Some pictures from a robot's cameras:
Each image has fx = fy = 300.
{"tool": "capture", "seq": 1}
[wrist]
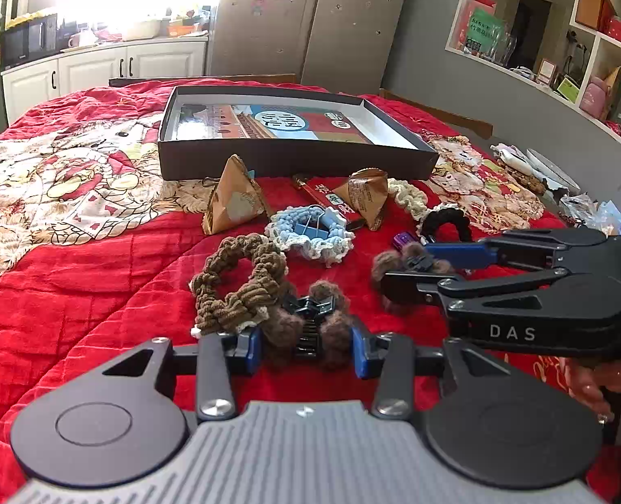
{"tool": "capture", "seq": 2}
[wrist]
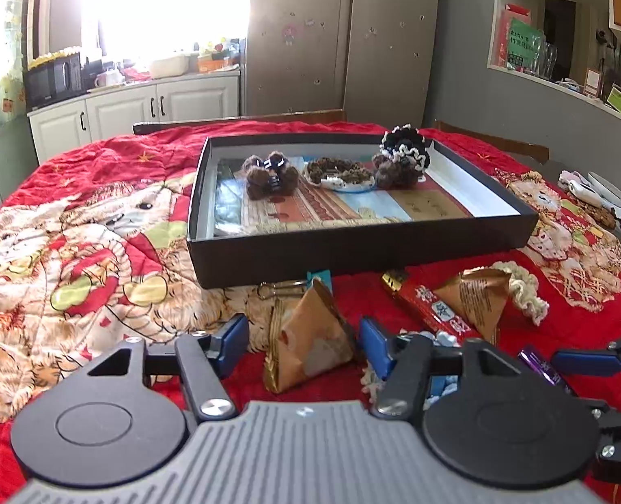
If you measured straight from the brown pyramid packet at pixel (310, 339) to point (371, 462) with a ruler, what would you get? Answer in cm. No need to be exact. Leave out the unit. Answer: 10
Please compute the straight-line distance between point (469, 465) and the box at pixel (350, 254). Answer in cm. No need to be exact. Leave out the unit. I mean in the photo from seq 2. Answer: 17
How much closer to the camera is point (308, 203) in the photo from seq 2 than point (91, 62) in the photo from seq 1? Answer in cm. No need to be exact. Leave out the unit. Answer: 80
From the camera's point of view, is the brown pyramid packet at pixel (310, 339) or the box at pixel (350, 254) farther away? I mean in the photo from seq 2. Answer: box
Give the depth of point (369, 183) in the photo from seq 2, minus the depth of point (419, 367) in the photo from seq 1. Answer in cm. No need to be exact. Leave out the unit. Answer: 21
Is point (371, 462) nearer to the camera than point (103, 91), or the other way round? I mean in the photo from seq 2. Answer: point (371, 462)
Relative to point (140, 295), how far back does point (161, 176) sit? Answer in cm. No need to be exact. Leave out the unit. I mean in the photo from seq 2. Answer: 15
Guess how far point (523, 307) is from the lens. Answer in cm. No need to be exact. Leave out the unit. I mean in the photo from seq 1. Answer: 11
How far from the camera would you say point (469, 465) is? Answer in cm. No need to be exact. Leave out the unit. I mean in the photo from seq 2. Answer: 4
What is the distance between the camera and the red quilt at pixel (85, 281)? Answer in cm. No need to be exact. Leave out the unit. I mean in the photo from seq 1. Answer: 16
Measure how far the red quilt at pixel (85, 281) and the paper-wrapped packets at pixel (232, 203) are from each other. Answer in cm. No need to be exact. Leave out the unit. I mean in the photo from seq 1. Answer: 12
